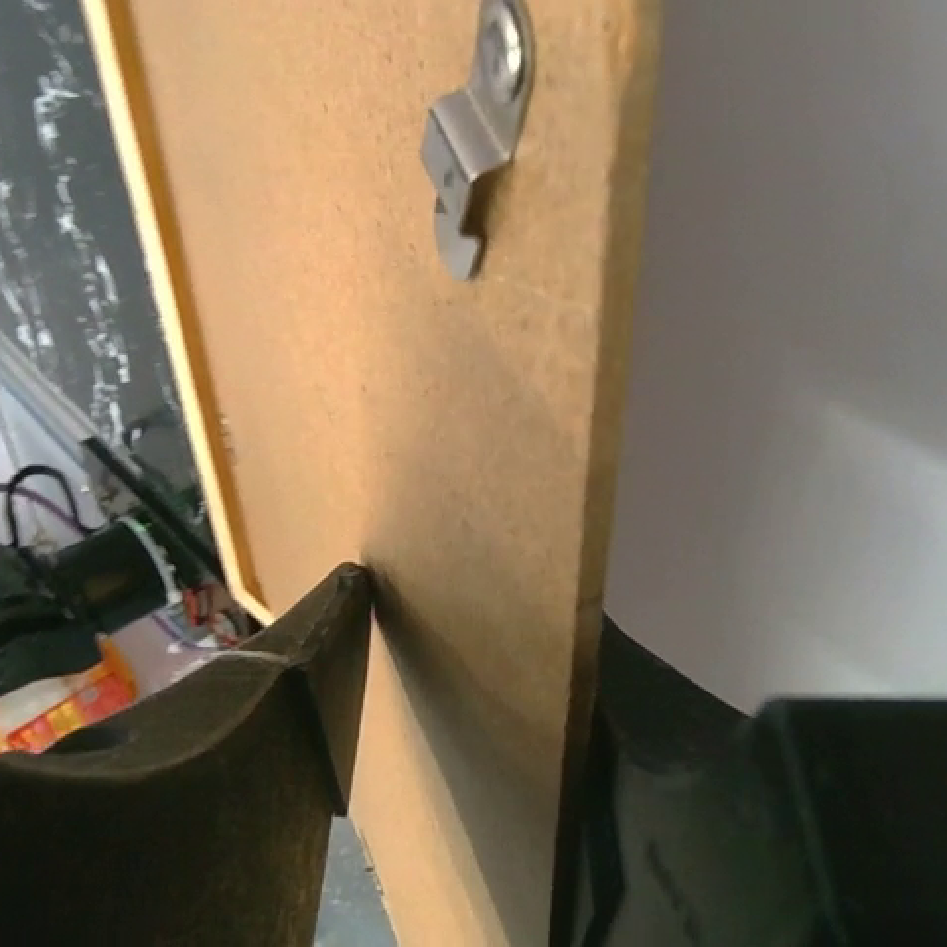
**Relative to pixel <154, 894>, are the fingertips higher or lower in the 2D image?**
Higher

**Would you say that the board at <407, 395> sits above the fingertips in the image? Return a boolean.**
True

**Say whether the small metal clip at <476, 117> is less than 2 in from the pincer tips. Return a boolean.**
False

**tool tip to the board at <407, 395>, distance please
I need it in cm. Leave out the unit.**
4.7

